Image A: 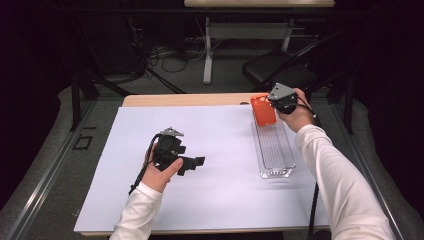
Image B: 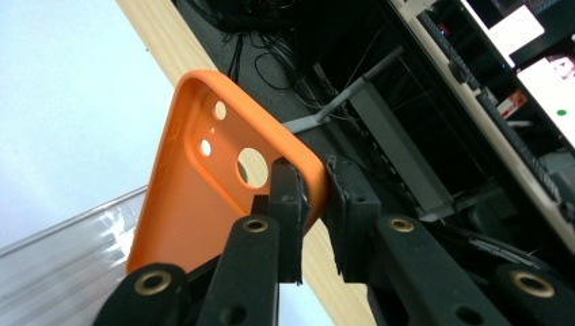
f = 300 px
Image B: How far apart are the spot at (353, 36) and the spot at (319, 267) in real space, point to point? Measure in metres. 1.58
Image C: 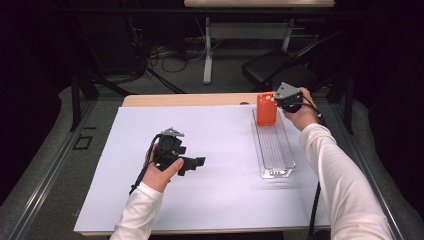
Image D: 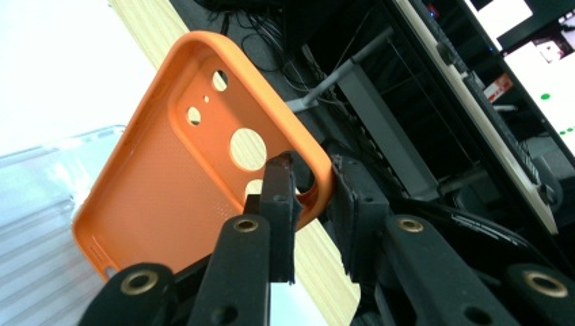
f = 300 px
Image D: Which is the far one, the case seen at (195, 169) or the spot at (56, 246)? spot at (56, 246)
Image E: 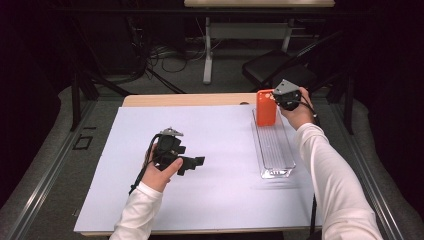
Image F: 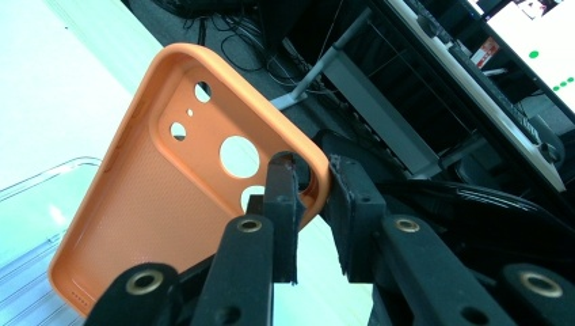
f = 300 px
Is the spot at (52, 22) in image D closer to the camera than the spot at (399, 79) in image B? yes
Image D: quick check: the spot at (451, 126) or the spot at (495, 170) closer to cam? spot at (495, 170)
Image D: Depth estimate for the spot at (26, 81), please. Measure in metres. 0.20
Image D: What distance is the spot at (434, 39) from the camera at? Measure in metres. 1.05
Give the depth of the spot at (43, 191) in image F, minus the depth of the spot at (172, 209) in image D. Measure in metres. 0.04
